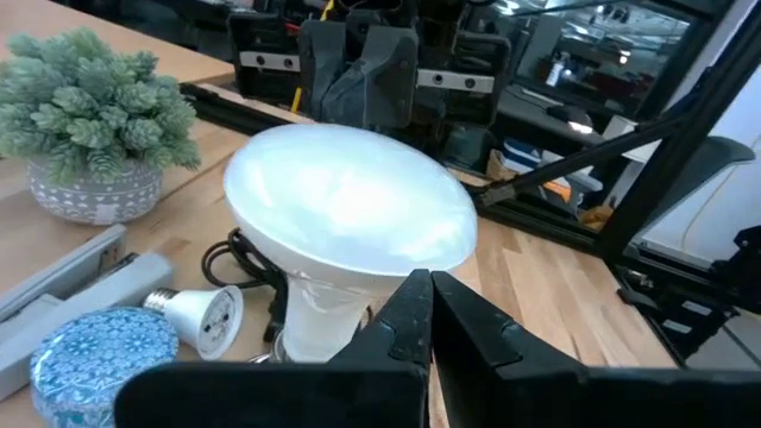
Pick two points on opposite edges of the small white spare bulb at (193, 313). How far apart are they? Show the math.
Actual size ≈ 3.7 cm
Opposite edges: (192, 290), (195, 349)
Size in the image = √((195 − 192)² + (349 − 290)²) = 59 px
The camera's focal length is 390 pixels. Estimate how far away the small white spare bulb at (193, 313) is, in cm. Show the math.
Distance from the camera = focal length × actual size ÷ size in the image = 390 × 3.7 ÷ 59 = 24.5 cm
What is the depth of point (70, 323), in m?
0.200
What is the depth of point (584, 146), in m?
0.848
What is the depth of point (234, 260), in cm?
33.9
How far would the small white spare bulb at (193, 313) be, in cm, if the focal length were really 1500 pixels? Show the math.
Distance from the camera = focal length × actual size ÷ size in the image = 1500 × 3.7 ÷ 59 = 94.1 cm
